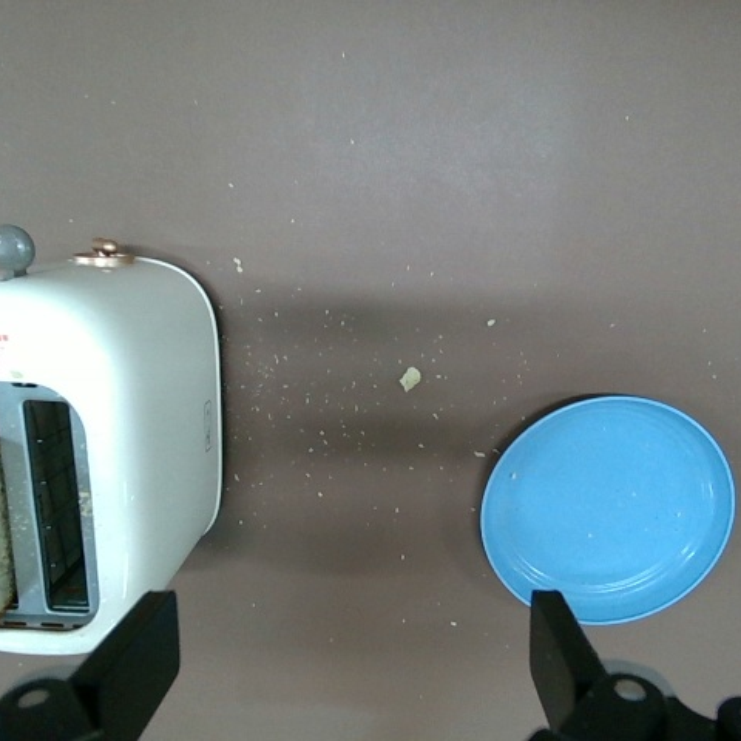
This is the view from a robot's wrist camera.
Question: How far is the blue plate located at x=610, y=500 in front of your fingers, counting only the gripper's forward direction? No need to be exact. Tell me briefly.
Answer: 12 inches along the approach axis.

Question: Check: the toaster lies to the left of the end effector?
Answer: yes

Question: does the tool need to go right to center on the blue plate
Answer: yes

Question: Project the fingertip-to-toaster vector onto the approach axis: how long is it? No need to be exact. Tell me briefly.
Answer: Approx. 6 inches.

